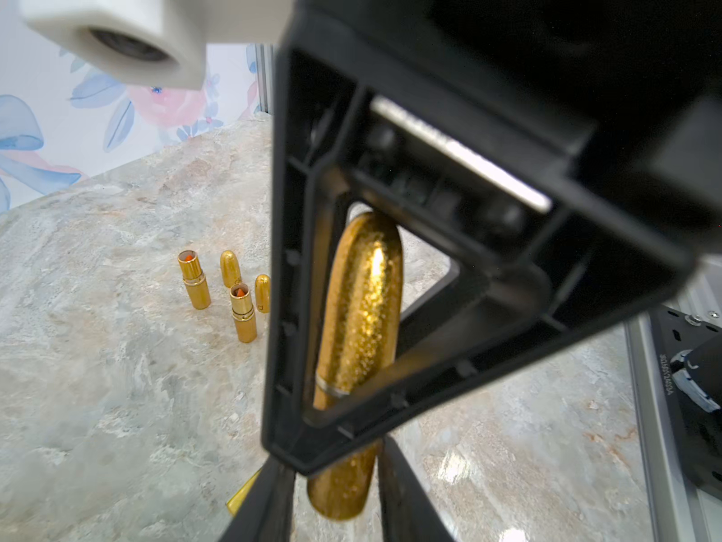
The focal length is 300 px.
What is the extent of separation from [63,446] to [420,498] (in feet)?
0.899

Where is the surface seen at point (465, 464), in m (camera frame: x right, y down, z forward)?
(0.079, 0.139, 0.238)

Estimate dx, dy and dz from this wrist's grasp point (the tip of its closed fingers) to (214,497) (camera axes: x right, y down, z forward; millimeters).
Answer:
(-92, 92, 102)

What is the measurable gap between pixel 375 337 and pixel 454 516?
0.215 m

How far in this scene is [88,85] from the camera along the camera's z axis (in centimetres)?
40.2

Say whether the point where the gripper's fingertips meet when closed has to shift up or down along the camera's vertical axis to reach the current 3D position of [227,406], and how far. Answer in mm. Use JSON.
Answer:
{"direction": "down", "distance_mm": 52}

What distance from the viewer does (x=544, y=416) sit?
276 mm

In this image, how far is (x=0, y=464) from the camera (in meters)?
0.187

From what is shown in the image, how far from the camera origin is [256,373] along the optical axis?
26.1 cm

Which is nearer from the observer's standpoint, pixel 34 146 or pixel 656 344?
pixel 656 344

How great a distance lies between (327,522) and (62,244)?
40.0cm

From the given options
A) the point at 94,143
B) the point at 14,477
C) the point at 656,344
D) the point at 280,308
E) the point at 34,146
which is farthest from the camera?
the point at 94,143

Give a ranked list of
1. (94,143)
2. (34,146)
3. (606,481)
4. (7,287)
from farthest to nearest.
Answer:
(94,143), (34,146), (7,287), (606,481)

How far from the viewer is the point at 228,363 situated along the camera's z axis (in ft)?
0.865

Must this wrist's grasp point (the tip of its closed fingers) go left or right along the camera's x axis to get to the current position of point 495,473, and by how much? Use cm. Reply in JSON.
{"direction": "right", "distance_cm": 10.8}

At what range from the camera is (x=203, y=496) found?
0.196 metres

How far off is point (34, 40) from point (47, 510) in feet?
1.580

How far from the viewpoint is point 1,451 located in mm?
192

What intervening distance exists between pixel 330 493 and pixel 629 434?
321 mm

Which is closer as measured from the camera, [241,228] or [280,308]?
[280,308]

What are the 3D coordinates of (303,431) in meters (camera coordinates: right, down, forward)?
(-0.013, 0.033, 0.066)

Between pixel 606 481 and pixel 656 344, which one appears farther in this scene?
pixel 656 344

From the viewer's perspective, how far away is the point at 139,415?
0.223 metres

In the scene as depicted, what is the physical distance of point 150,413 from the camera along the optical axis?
22.5 centimetres

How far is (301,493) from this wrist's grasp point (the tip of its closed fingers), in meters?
0.149

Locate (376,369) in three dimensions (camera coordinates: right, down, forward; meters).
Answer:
(0.003, 0.020, 0.067)
